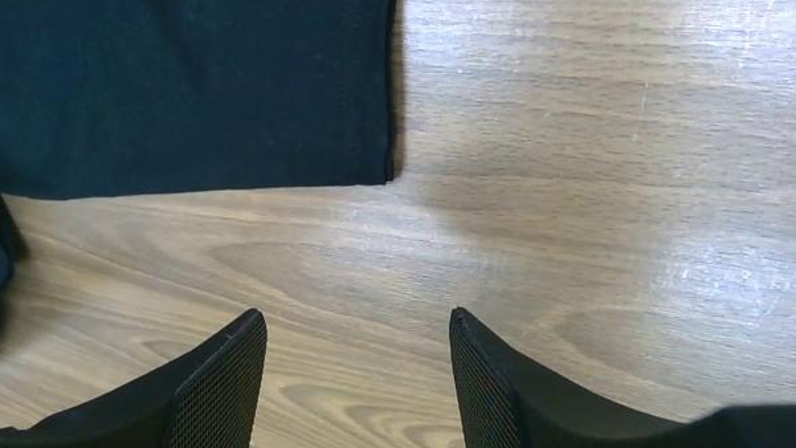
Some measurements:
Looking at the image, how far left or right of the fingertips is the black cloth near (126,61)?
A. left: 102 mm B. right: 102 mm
A
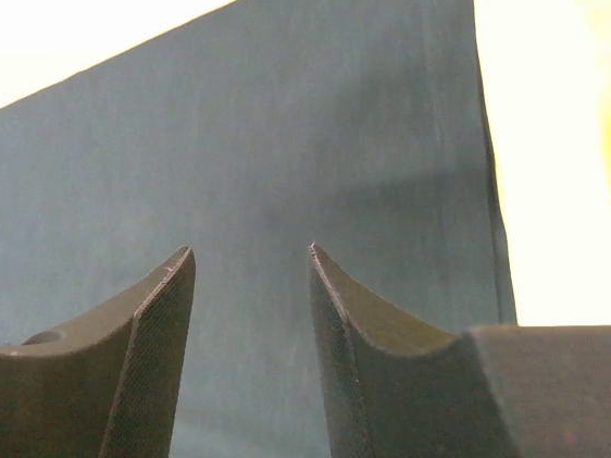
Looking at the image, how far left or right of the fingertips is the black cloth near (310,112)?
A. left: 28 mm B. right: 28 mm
B
